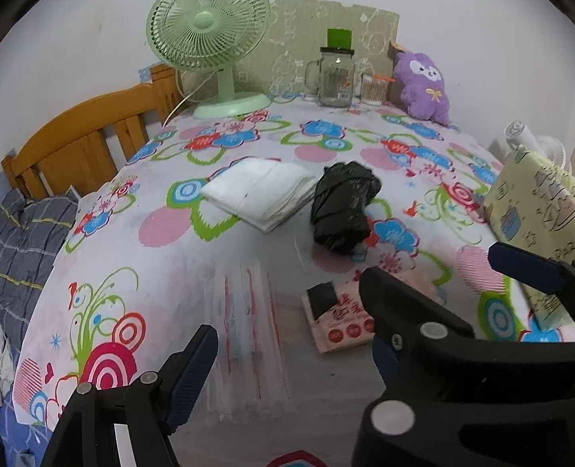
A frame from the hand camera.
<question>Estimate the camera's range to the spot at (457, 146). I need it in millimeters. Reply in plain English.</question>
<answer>The camera sees the spot at (457, 146) at a depth of 379 mm.</answer>
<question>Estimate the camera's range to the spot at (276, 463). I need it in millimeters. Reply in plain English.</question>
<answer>The camera sees the spot at (276, 463) at a depth of 82 mm.</answer>
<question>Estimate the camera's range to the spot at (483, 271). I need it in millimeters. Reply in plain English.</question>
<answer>The camera sees the spot at (483, 271) at a depth of 165 mm.</answer>
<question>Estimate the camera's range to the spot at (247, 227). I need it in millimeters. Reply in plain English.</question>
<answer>The camera sees the spot at (247, 227) at a depth of 205 mm.</answer>
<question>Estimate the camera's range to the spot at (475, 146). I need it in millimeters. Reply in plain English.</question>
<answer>The camera sees the spot at (475, 146) at a depth of 401 mm.</answer>
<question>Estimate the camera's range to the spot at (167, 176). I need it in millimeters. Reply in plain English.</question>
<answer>The camera sees the spot at (167, 176) at a depth of 281 mm.</answer>
